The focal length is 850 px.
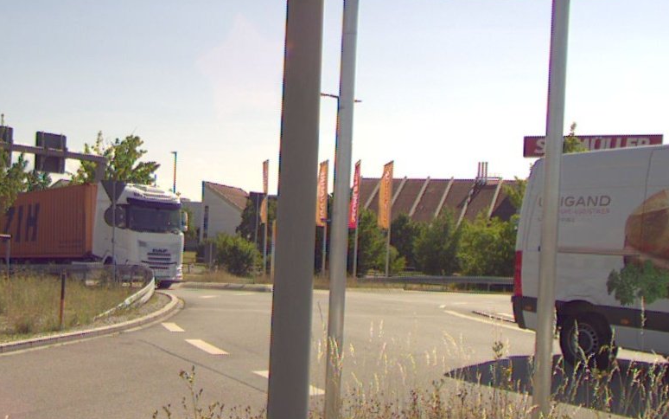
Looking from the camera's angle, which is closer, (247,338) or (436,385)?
(436,385)

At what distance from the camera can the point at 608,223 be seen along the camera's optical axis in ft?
35.8

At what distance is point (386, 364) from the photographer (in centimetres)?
1000

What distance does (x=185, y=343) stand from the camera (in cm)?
1114

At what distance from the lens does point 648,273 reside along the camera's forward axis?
10449 mm

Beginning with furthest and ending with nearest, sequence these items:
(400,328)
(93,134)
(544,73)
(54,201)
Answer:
(93,134) > (54,201) > (400,328) > (544,73)

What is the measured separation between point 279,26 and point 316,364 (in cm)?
679

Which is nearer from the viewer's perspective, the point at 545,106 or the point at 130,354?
the point at 545,106

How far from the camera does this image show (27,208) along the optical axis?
1424 inches

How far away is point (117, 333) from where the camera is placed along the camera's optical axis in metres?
11.6

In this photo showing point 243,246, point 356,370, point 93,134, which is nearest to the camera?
point 356,370

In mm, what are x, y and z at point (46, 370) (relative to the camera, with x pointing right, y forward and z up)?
(-2980, 8424, -1601)

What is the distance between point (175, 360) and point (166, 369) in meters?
0.57

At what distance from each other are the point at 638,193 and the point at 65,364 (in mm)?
6743

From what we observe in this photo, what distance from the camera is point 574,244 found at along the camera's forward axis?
1134 cm

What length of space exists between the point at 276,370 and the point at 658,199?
470 cm

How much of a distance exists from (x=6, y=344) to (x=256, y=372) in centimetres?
359

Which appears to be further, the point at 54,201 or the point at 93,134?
the point at 93,134

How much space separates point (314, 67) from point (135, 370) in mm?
6156

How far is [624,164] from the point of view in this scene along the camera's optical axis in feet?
35.8

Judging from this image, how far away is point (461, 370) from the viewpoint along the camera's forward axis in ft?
32.5

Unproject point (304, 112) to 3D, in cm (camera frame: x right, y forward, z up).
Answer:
(-12, 319, 35)

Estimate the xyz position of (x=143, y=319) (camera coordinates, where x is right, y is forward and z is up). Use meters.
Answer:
(-3.23, 14.03, -1.77)
